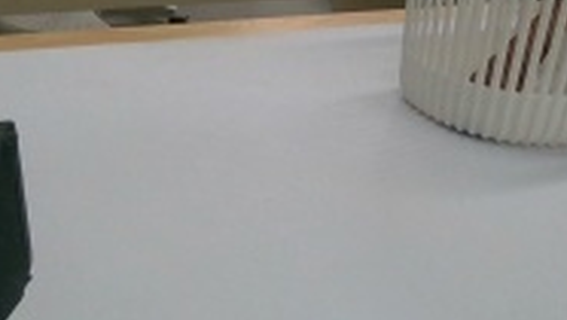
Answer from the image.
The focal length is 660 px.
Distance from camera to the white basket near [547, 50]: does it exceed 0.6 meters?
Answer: No
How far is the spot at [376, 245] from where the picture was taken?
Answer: ~0.268 meters
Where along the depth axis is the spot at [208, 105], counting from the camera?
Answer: ~0.373 meters
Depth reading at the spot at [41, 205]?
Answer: ~0.277 meters
